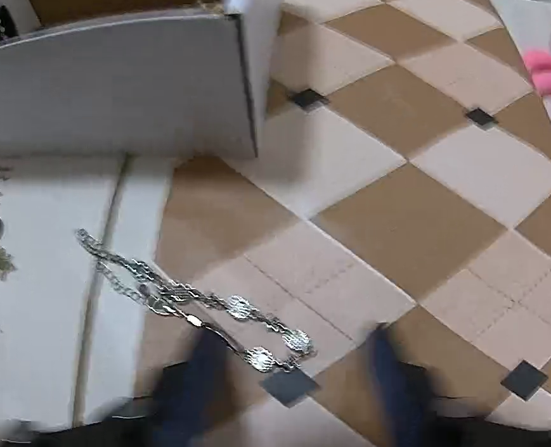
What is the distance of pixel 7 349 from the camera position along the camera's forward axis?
0.411 feet

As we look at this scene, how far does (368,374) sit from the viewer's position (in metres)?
0.118

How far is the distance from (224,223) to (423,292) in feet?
0.251

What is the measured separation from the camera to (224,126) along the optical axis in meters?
0.139

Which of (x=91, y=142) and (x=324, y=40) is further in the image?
(x=324, y=40)

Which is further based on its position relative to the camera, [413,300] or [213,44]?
[413,300]

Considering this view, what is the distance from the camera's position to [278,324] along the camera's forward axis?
0.127m

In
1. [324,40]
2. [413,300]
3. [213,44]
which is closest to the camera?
[213,44]

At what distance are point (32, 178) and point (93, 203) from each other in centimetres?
4.2

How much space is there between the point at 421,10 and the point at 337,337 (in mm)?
195

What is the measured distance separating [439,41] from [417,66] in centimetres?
3.0

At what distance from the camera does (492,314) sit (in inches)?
4.82

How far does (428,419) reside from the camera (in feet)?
0.247

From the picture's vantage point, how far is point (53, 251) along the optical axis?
0.469ft

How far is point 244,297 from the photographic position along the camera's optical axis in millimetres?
132

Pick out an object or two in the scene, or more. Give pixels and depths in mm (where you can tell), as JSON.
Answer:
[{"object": "thin silver necklace", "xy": [193, 294]}, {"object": "round table", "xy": [390, 209], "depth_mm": 144}]

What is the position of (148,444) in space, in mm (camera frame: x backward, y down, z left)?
(-73, 48, 28)

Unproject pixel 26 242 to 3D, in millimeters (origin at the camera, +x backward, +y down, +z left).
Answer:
(-145, 8, 108)
